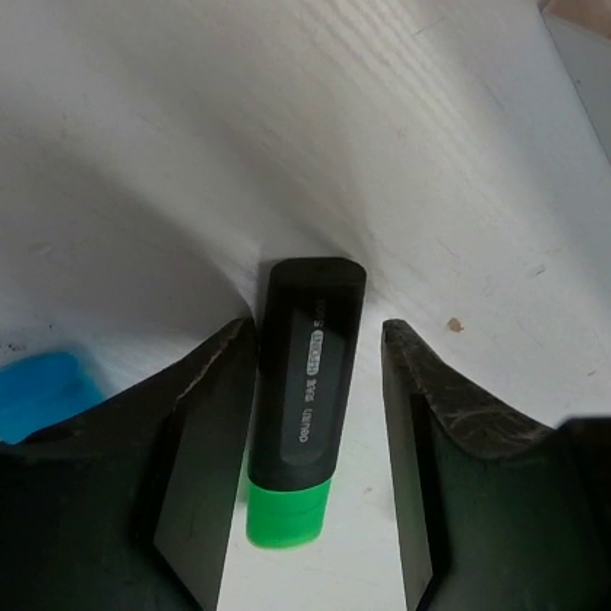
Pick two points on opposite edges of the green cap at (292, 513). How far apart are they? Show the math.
True span ≈ 2.4 cm
Endpoints: (248, 516), (323, 512)
Apparent span = √((323 - 248)² + (516 - 512)²) = 75 px
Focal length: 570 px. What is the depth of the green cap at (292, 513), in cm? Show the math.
Depth = focal length · true span / apparent span = 570 · 2.4 / 75 = 18.2 cm
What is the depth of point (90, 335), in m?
0.139
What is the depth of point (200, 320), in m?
0.145
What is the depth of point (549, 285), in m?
0.173
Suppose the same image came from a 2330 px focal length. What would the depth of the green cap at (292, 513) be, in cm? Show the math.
Depth = focal length · true span / apparent span = 2330 · 2.4 / 75 = 74.6 cm
